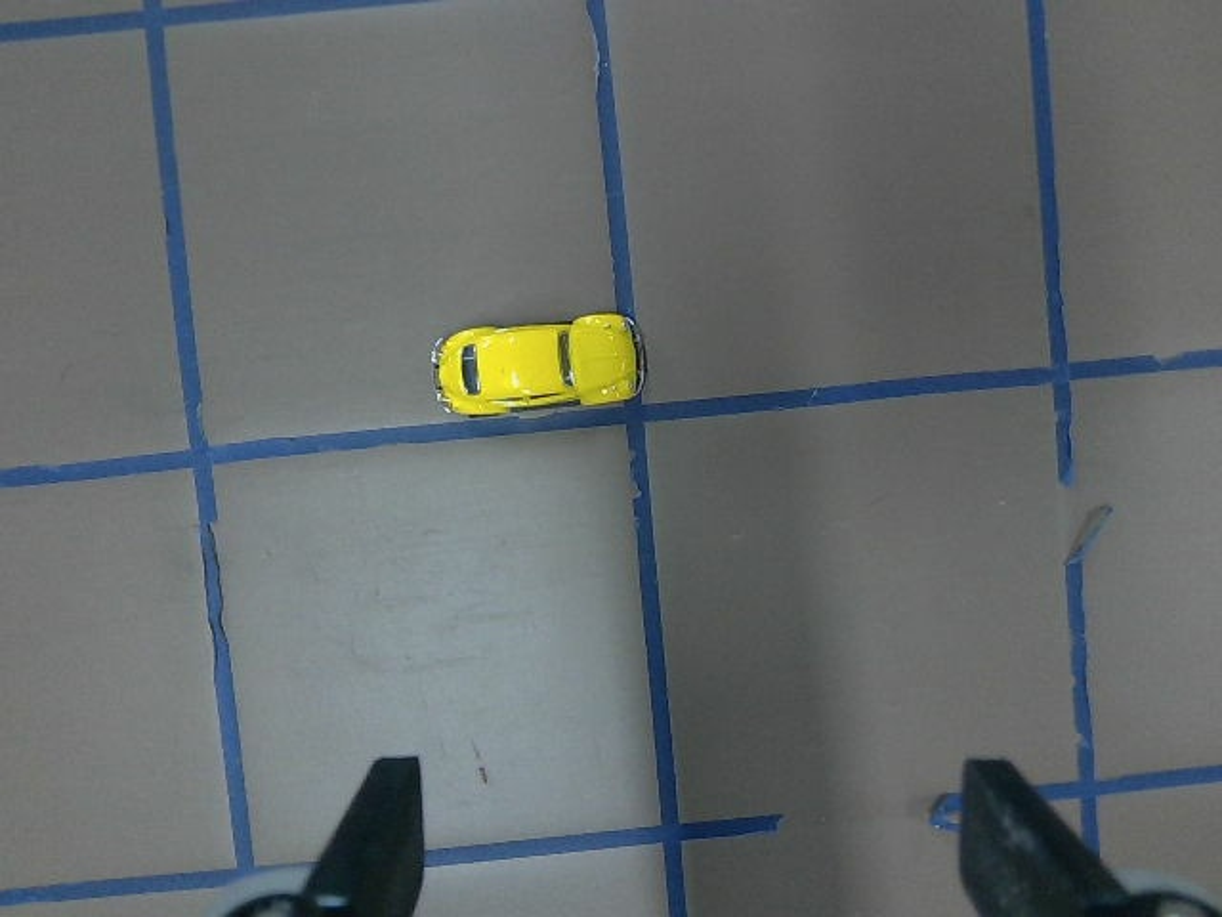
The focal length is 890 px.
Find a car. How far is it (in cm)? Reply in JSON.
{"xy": [583, 362], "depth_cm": 46.2}
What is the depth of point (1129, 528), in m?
0.505
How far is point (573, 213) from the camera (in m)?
0.491
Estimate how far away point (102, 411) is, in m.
0.488
